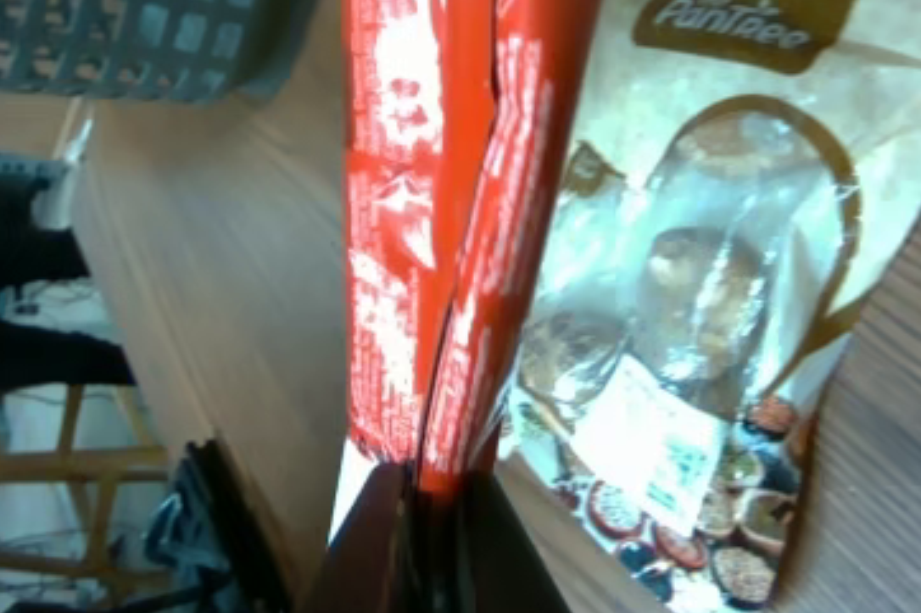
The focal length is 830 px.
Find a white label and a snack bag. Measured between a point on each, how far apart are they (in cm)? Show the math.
White label: at (647, 441), depth ≈ 26.0 cm
Snack bag: at (817, 19), depth ≈ 24.2 cm
Difference across the image ≈ 13.7 cm
Depth difference = 26.0 - 24.2 = 1.8 cm
Total distance = √(difference across the image² + depth difference²) = √(13.7² + 1.8²) = 13.8 cm
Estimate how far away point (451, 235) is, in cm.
8.5
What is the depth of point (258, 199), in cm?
53.8
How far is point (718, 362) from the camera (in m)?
0.250
